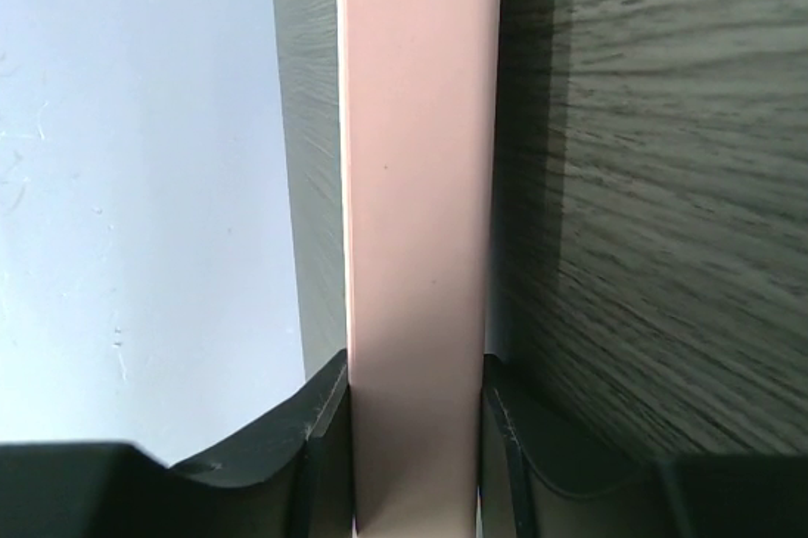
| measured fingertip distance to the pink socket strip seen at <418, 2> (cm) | 9 |
